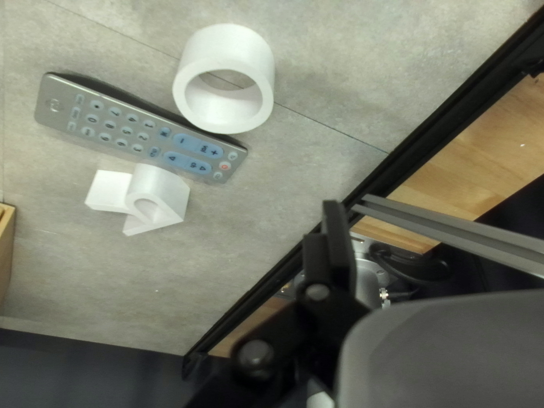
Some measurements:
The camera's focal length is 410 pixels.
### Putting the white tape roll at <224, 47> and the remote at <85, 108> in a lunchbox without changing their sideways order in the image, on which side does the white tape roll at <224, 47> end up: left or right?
Right

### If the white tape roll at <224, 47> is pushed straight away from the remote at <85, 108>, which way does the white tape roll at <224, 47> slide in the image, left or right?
Right

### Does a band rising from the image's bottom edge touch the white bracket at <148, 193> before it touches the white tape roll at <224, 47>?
Yes

